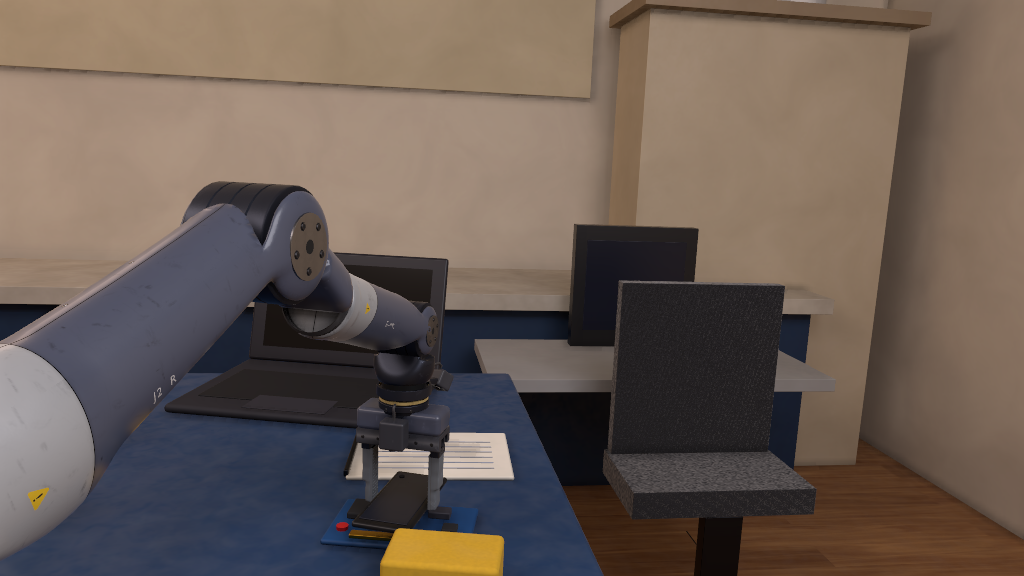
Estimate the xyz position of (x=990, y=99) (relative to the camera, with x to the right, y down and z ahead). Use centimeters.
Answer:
(182.9, -72.0, 280.4)

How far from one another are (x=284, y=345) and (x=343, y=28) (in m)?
1.861

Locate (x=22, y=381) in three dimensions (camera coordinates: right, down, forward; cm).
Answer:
(-24.9, 4.8, 37.3)

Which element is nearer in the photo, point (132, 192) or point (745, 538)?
point (745, 538)

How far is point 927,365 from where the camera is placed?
311.6 cm

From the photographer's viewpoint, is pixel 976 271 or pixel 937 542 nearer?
pixel 937 542

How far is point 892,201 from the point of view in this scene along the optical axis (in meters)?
3.360

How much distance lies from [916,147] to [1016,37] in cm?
60.7

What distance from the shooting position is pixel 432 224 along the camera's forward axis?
3299 millimetres

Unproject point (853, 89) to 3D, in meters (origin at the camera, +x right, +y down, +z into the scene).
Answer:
(1.369, -0.796, 2.941)

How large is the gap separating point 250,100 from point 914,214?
9.548 ft

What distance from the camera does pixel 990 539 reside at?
261.3 cm

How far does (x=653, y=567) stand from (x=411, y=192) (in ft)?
6.043

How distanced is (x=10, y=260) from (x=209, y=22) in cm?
125.2

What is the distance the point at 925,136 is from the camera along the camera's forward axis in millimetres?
3153

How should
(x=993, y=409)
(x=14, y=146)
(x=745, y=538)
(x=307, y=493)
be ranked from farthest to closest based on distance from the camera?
1. (x=14, y=146)
2. (x=993, y=409)
3. (x=745, y=538)
4. (x=307, y=493)

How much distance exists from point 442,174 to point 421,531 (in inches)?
100.10

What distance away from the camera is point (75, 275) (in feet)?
8.783

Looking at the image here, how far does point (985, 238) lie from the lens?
2.816 metres

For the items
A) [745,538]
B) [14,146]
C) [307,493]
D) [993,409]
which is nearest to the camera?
[307,493]

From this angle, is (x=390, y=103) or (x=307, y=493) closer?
(x=307, y=493)

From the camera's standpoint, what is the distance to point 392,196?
128.10 inches

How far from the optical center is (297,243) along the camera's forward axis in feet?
1.895
